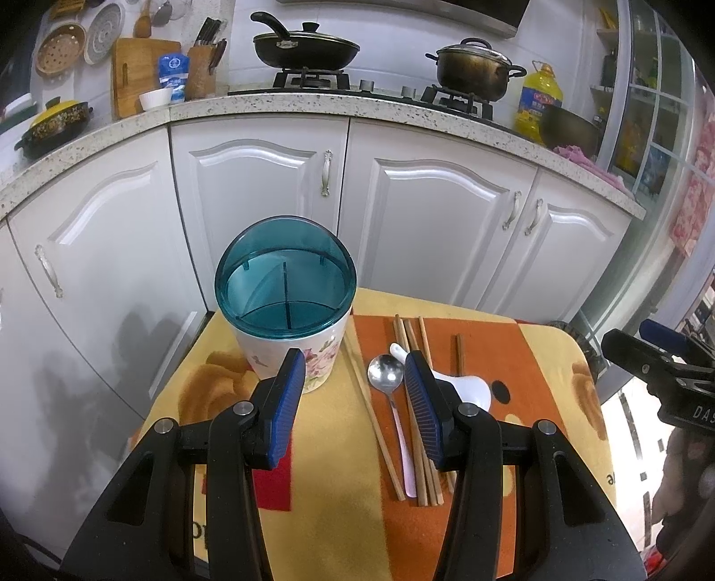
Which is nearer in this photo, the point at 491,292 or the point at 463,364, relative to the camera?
the point at 463,364

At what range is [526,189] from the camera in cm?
53.0

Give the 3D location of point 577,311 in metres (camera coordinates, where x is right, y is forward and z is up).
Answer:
(0.832, 0.774, -0.068)

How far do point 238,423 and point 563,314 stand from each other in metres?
1.076

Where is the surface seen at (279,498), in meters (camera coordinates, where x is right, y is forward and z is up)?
(-0.065, 0.187, -0.182)

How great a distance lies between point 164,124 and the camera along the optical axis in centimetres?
45.0

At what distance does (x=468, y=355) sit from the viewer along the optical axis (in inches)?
13.22

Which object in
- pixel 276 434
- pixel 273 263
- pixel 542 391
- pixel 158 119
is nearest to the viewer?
pixel 276 434

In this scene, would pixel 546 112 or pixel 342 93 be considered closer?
pixel 342 93

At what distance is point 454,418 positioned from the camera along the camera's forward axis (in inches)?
2.92

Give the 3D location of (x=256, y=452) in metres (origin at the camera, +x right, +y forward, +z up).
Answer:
(-0.027, 0.063, -0.044)

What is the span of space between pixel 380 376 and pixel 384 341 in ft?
0.219

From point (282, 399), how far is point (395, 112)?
0.535 meters

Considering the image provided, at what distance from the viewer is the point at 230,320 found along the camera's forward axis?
191 millimetres

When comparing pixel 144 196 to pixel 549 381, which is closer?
pixel 549 381

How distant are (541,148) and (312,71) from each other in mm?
620

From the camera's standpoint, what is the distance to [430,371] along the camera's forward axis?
0.325ft

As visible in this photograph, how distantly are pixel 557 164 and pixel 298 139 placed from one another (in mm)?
586

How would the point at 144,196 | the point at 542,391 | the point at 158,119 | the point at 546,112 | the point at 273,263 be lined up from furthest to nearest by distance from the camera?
the point at 546,112 → the point at 144,196 → the point at 158,119 → the point at 542,391 → the point at 273,263

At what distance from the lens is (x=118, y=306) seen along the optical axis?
44.2 cm

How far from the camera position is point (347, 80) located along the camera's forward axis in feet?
2.116

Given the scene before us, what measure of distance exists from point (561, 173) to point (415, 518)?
0.704m

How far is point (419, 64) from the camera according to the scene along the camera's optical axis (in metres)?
0.762
